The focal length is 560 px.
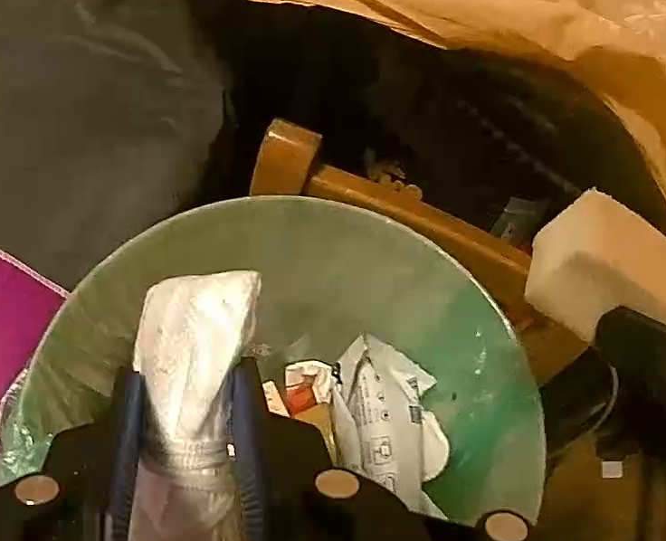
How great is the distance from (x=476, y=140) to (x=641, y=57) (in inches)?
10.79

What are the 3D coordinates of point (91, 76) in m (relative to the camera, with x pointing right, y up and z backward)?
(-0.183, 0.154, -0.386)

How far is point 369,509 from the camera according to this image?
0.078m

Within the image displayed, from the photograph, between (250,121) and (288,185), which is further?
(250,121)

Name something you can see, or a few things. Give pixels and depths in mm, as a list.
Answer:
- green-lined trash bin (364,231): 304 mm
- crumpled white tissue wad (197,348): 115 mm
- sponge (616,275): 144 mm

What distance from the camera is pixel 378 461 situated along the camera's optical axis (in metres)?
0.278

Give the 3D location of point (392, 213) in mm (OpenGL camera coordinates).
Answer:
(36, 33, -334)

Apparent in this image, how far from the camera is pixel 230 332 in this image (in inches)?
4.56

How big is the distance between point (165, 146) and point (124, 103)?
5.1cm

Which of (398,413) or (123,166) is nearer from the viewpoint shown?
(398,413)

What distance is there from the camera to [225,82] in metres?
0.432

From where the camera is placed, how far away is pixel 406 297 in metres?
0.319

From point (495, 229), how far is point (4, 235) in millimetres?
449

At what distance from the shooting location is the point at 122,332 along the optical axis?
0.265 metres

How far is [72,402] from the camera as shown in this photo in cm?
23.1

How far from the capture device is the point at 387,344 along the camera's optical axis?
333 millimetres

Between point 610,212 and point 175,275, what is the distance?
0.210m
